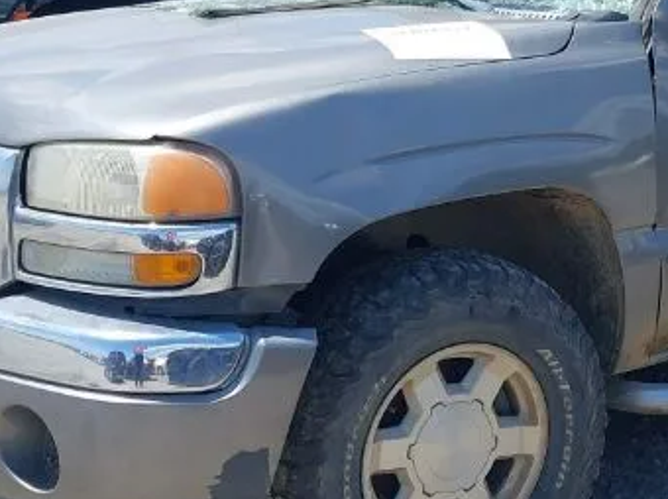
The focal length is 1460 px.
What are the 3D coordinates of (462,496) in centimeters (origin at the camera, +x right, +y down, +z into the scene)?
(30, 57, 340)

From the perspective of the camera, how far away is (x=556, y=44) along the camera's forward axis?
3468mm

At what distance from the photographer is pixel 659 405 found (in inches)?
144

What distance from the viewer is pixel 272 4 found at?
159 inches

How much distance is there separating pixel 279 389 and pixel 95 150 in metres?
0.62

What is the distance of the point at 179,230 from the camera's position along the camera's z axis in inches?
117

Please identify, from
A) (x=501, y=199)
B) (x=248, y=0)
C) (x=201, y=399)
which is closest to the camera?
(x=201, y=399)

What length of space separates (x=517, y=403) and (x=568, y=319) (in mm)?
233

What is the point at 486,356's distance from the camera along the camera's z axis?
3.34 m

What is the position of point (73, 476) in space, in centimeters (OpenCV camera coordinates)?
(-51, 45, 303)

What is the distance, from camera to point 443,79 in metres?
3.27

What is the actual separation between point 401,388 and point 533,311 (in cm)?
35

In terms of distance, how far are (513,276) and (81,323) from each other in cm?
97

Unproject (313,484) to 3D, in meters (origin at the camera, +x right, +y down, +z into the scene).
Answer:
(-0.04, 0.49, 3.13)

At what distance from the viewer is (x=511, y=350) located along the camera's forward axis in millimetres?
3325

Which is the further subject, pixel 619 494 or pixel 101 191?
pixel 619 494

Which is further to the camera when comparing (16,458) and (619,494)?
(619,494)

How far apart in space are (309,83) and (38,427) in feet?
2.98

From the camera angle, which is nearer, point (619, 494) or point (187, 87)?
point (187, 87)

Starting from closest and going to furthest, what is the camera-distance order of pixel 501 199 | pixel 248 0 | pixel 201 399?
pixel 201 399 → pixel 501 199 → pixel 248 0

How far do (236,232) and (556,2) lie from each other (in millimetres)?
1246

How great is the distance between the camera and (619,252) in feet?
11.7

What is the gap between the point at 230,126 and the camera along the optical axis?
301cm
